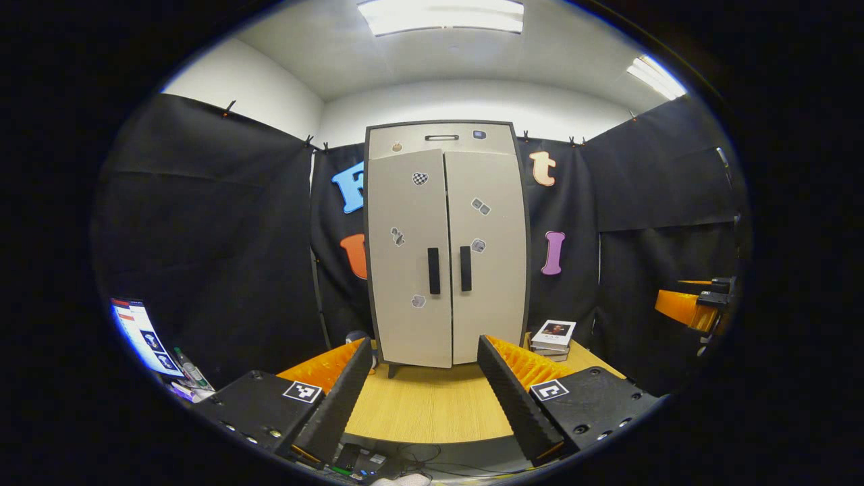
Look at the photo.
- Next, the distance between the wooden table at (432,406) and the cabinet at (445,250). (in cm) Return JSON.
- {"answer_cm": 57.0}
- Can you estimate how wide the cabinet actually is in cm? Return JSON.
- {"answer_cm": 47.3}
